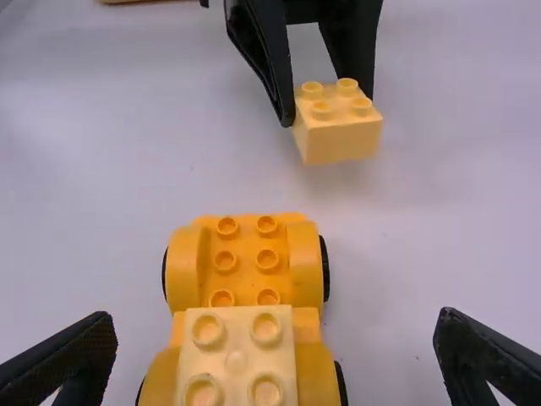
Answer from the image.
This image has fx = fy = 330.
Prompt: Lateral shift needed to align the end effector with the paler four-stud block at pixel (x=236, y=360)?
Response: Left by 1.0 cm

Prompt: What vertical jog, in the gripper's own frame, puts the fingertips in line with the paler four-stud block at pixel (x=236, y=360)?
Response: Down by 0.1 cm

